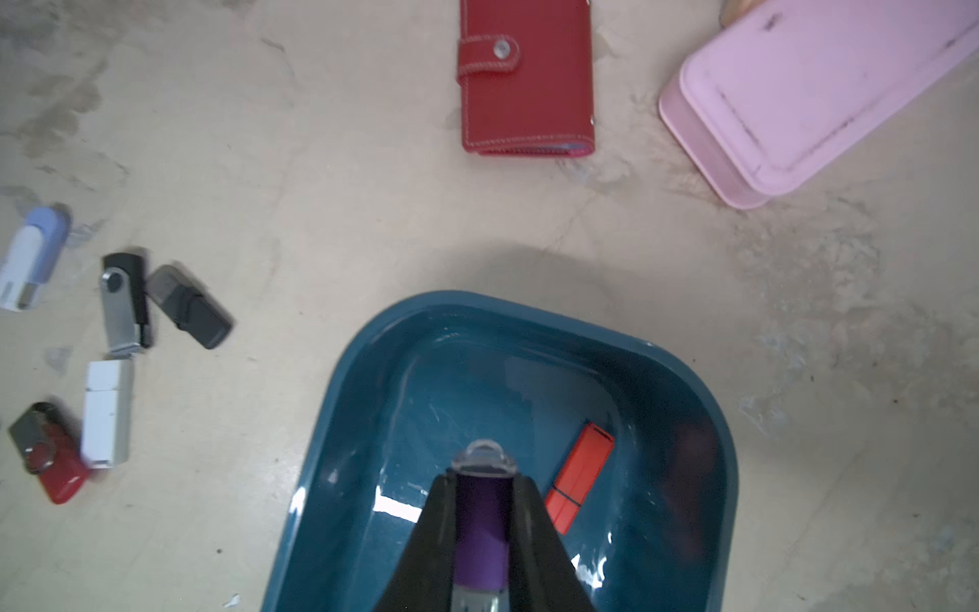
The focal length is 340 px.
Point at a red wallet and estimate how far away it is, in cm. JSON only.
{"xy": [525, 43], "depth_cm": 20.5}
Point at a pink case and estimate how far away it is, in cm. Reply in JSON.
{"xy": [810, 69], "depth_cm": 18.9}
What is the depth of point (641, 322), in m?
0.207
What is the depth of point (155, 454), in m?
0.200
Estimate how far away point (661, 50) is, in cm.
22.4
